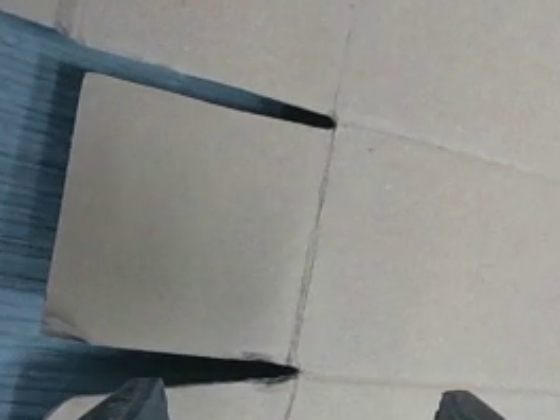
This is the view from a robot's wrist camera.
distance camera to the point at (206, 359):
198 millimeters
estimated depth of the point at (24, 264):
179 millimeters
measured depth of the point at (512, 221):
232 millimeters
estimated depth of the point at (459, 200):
221 millimeters
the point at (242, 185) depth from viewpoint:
189 millimeters
